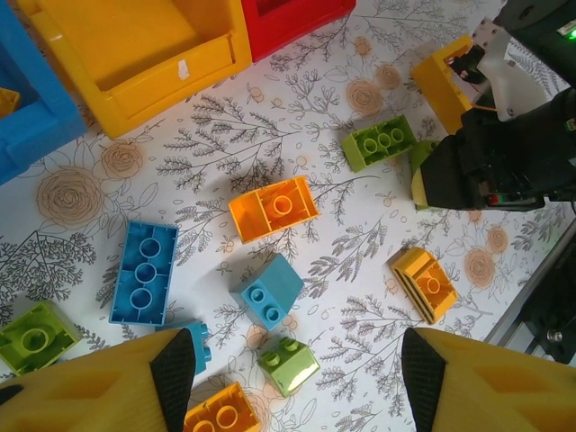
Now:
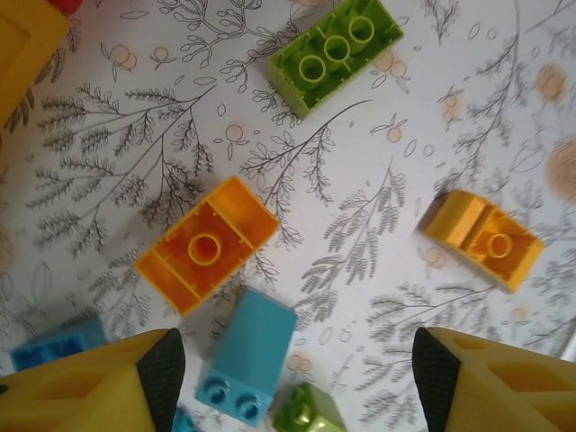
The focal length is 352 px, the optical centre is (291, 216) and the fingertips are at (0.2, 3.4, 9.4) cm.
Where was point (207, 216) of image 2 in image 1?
[290, 188]
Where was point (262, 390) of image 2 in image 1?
[281, 307]
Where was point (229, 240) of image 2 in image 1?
[296, 206]
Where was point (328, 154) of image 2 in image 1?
[349, 196]
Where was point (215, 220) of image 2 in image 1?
[294, 192]
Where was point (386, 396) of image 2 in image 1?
[338, 372]
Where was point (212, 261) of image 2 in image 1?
[285, 213]
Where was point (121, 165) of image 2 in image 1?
[231, 148]
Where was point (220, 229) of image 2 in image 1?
[293, 199]
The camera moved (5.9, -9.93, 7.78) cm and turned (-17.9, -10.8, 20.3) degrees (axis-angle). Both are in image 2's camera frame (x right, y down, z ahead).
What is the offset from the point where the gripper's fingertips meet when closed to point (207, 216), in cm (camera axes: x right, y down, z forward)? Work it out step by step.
In image 1: (290, 188)
Lens distortion: small
Corrected for the turn = (290, 188) rotated by (17.9, 10.8, -20.3) degrees = (327, 61)
Shift in y = 61 - 216 = -155 px
Pixels from centre = 61 - 216 = -155 px
Depth = (focal length · move down - pixels from centre · move ahead) / shift = (352 · (-9.93) - (-155) · 7.78) / (-155) = (-3495.36 - (-1205.9)) / (-155) = -2289.46 / (-155) = 14.8 cm
Right of the camera = (x - centre x) · depth / focal length = (207 - 291) · 14.8 / 352 = -3.5 cm
Down from the camera = (y - centre y) · depth / focal length = (216 - 216) · 14.8 / 352 = 0.0 cm
From the fingertips = (right, down, depth) - fingertips = (-3.5, 0.0, 14.8) - (0.2, 3.4, 9.4) = (-3.7, -3.4, 5.4) cm
Is that point where the fingertips would close? no
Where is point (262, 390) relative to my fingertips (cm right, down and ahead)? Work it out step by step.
In image 1: (281, 307)
Lens distortion: small
Corrected for the turn = (281, 307) rotated by (17.9, 10.8, -20.3) degrees = (359, 184)
Shift in y = 184 - 390 = -206 px
Pixels from centre = 184 - 216 = -32 px
Depth = (focal length · move down - pixels from centre · move ahead) / shift = (352 · (-9.93) - (-32) · 7.78) / (-206) = (-3495.36 - (-248.96)) / (-206) = -3246.4 / (-206) = 15.8 cm
Right of the camera = (x - centre x) · depth / focal length = (262 - 291) · 15.8 / 352 = -1.3 cm
Down from the camera = (y - centre y) · depth / focal length = (390 - 216) · 15.8 / 352 = 7.8 cm
From the fingertips = (right, down, depth) - fingertips = (-1.3, 7.8, 15.8) - (0.2, 3.4, 9.4) = (-1.5, 4.4, 6.4) cm
Is that point where the fingertips would close? no
